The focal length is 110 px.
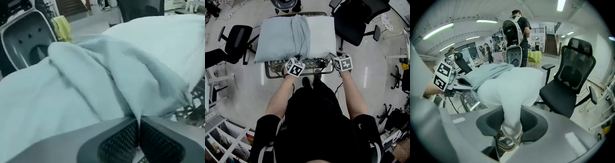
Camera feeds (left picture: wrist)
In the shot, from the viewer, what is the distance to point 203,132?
0.168ft

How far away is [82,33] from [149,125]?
124.14 inches

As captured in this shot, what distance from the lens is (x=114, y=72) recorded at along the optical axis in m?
0.113

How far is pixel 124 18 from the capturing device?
2.885 ft

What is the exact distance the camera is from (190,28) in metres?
0.113

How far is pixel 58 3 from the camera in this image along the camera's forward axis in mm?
4288

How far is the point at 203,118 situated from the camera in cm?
18.0

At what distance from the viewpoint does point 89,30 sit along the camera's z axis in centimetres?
285.2

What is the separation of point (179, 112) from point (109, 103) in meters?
0.219

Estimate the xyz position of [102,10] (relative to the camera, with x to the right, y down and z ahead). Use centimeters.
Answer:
(-19.0, -324.4, 428.5)

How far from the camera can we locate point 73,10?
183.32 inches

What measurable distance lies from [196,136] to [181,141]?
13 millimetres

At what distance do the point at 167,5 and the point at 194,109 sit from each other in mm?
4774

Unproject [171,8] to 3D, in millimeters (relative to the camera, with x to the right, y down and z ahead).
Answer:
(2670, -3103, 3057)

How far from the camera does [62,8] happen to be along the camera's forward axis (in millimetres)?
4465

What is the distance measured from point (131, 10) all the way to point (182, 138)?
106.5 cm

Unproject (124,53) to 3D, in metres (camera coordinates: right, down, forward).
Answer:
(0.023, -0.031, 0.113)

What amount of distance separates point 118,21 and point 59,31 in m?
1.402
